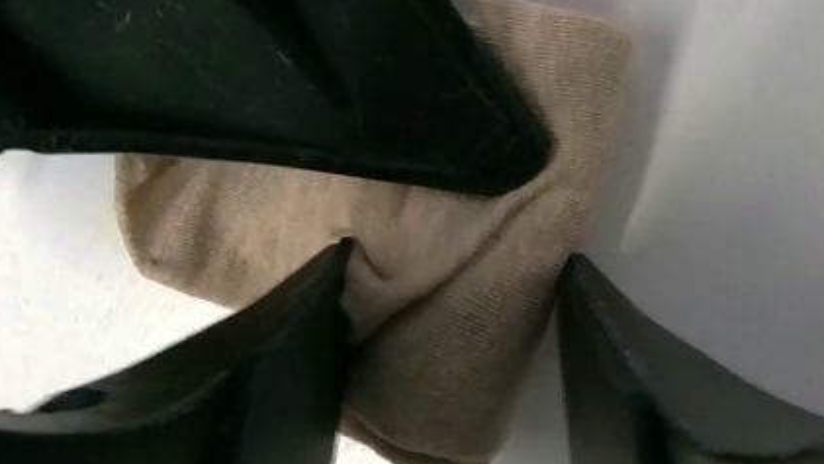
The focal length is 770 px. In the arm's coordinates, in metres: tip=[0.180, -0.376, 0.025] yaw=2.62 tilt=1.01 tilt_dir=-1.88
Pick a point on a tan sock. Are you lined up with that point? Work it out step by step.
Tan sock: pixel (455, 290)
Where the gripper would land if lowered vertically: (457, 266)
Error right in the picture ~ 0.002 m
Error up in the picture ~ -0.004 m
Picture right, in the arm's axes = (cos(yaw), sin(yaw)) = (cos(2.62), sin(2.62)) = (-0.867, 0.498)
Picture up, in the arm's axes = (-sin(yaw), cos(yaw)) = (-0.498, -0.867)
Move = error right * picture right + error up * picture up = 0.002 * (-0.867, 0.498) + (-0.004) * (-0.498, -0.867) = (0.000, 0.004) m
New position = tip + move = (0.180, -0.376) + (0.000, 0.004) = (0.180, -0.372) m
Length of the move = sqrt(0.000**2 + 0.004**2) = 0.004 m
Lined up (within 0.02 m)? 0.004 < 0.02, so yes
